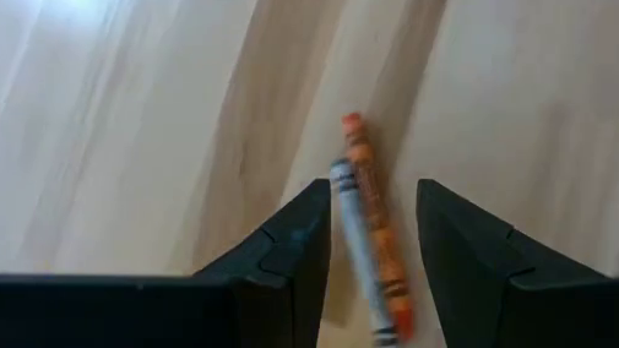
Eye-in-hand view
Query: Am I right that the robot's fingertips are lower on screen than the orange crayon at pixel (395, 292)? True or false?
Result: false
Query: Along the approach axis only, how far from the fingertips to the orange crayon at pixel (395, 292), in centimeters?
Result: 3cm
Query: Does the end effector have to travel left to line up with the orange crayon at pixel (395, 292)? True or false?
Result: false
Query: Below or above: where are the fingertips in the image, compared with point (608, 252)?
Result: above
